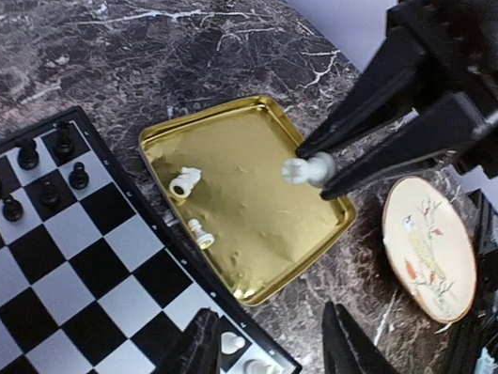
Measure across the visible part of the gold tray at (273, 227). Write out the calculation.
Real size ≈ 18.0 cm
Edge pixels: (191, 114), (306, 268)
Apparent size = √((306 − 191)² + (268 − 114)²) = 192 px
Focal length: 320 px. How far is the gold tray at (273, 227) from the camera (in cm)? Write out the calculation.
Distance = focal length × real size / apparent size = 320 × 18.0 / 192 = 30.0 cm
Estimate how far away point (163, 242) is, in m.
0.219
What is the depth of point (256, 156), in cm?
32.6
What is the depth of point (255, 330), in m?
0.213
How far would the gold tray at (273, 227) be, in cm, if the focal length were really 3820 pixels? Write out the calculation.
Distance = focal length × real size / apparent size = 3820 × 18.0 / 192 = 358.1 cm
